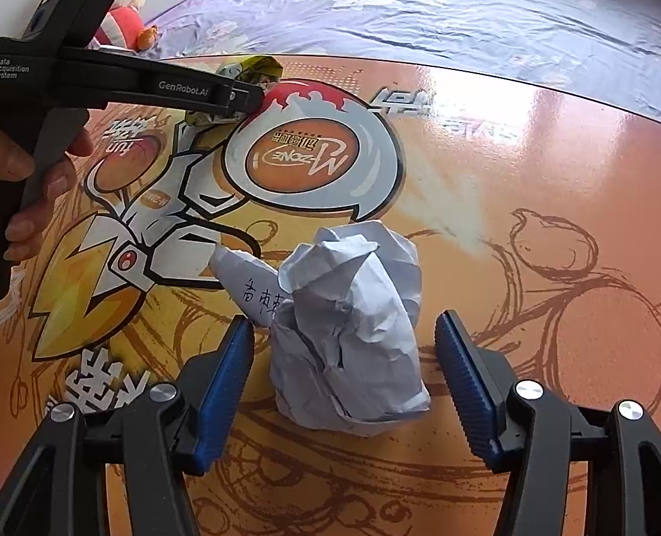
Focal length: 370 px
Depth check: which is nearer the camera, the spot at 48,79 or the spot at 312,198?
spot at 48,79
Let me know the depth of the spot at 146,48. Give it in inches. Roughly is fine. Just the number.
35
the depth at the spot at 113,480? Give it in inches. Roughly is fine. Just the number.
4
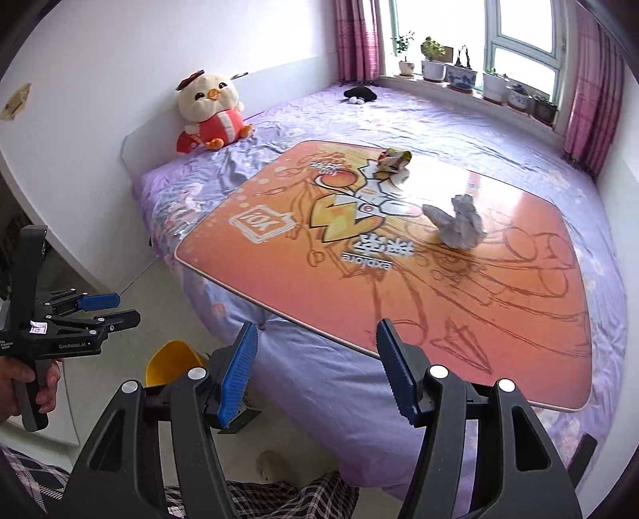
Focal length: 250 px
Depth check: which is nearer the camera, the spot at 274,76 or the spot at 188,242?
spot at 188,242
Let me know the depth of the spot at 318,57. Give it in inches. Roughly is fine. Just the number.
54
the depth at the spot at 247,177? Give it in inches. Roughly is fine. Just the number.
34
